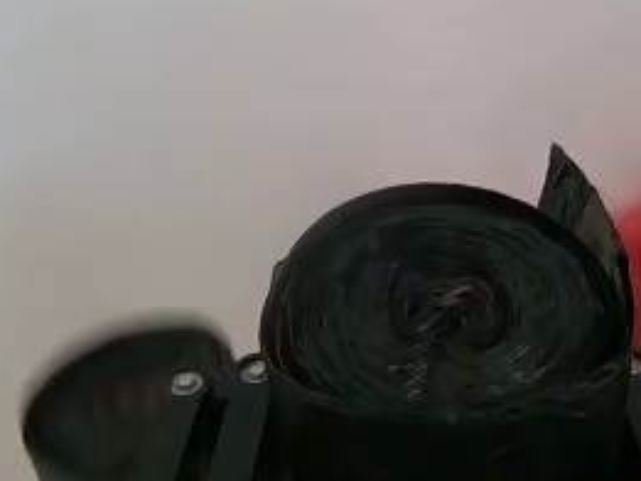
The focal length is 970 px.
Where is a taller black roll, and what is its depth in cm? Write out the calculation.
Location: (443, 322)
Edge pixels: (261, 336), (631, 321)
Size in pixels = sqrt((631 - 261)^2 + (336 - 321)^2) = 370 px
Actual size ≈ 5.2 cm
Distance = focal length * actual size / size in pixels = 970 * 5.2 / 370 = 13.6 cm
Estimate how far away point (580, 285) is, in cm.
13.9
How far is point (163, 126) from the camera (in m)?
0.27
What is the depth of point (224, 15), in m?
0.27
